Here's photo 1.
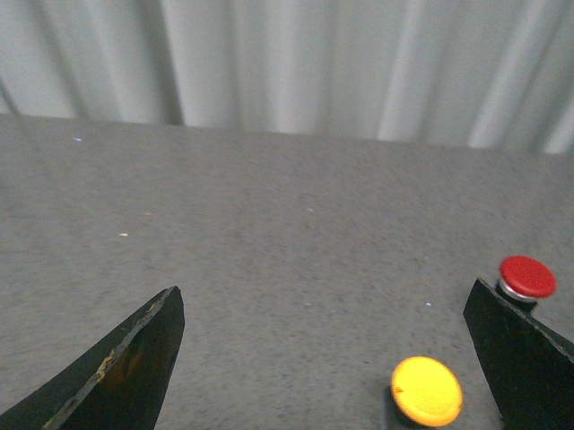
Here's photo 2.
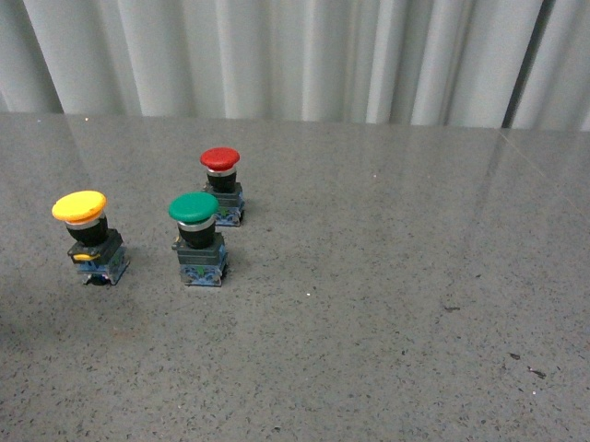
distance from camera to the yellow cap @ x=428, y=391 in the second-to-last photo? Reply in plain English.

About 19.9 centimeters from the camera.

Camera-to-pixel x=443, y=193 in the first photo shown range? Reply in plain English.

About 47.6 centimeters from the camera.

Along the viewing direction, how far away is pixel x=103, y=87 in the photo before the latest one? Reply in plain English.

Pixel x=103, y=87 in the photo before the latest one sits about 58.3 centimeters away.

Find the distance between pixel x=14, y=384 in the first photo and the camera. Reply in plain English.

Approximately 27.4 centimeters.

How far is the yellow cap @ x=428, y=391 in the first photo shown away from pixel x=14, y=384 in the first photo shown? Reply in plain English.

It comes to 30.0 centimeters.

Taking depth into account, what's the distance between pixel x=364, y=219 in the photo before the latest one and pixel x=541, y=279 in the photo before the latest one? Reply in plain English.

Just about 19.9 centimeters.

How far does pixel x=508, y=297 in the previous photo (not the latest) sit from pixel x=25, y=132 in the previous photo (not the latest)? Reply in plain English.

I'd say 72.8 centimeters.

